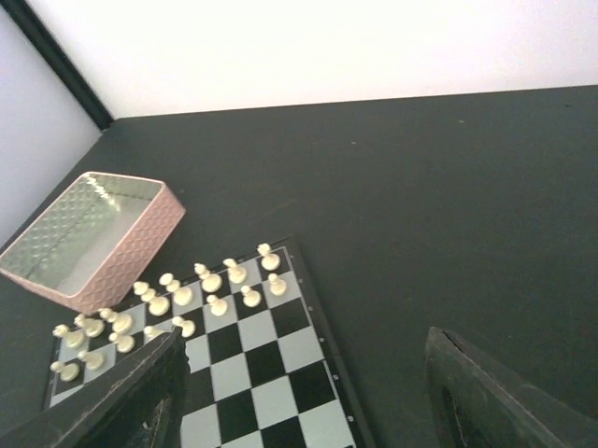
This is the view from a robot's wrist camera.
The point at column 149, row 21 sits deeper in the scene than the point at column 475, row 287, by 25cm.
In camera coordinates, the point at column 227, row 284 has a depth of 37cm.
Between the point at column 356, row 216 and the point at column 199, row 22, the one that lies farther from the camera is the point at column 199, row 22.
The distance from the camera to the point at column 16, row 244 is 46cm.
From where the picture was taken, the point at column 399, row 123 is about 49cm away.
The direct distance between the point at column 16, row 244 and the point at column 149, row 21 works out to 38cm.
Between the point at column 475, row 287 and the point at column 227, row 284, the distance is 23cm.
